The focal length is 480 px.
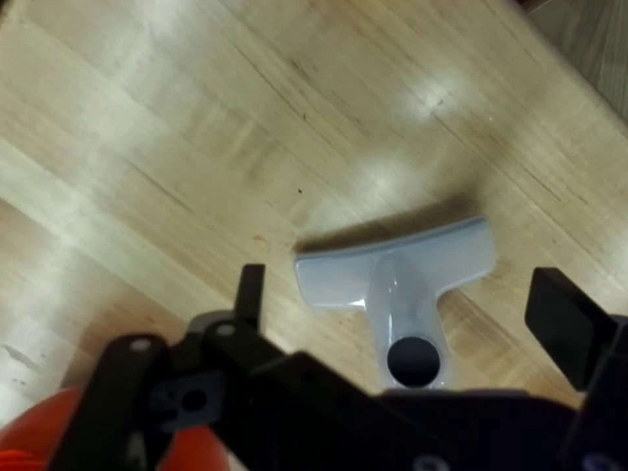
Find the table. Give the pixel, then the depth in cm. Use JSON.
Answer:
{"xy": [174, 140], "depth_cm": 21.1}

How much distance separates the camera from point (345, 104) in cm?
20.2

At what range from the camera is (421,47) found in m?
0.19

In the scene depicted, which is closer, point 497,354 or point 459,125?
point 459,125

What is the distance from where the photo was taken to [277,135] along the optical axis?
0.683 ft

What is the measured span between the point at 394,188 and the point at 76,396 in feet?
0.60

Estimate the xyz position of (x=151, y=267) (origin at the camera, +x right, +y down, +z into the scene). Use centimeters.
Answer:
(-8.0, 1.6, 23.7)

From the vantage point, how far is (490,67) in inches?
7.60

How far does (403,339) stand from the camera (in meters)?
0.20

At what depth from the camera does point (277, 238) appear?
22.8 centimetres

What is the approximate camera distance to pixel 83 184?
221 millimetres

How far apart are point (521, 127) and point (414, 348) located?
0.10m

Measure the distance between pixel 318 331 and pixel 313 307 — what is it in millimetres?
22

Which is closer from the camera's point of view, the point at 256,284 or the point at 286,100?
the point at 256,284

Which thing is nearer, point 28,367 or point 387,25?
point 387,25

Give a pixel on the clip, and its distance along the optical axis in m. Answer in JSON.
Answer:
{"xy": [400, 275], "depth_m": 0.213}

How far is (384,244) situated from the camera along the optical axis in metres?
0.22

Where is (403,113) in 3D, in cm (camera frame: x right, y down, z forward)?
(3.8, -5.1, 20.2)

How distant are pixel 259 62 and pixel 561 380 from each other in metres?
0.22
